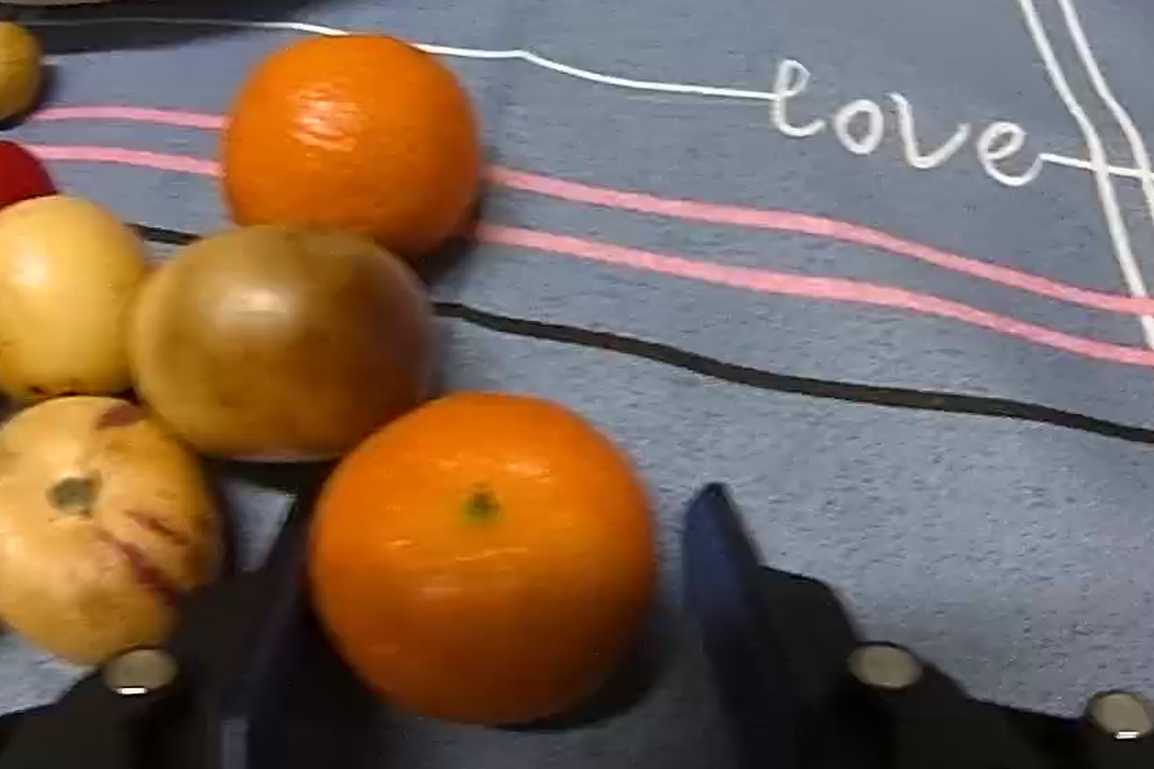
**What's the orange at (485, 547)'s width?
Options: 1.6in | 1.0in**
1.6in

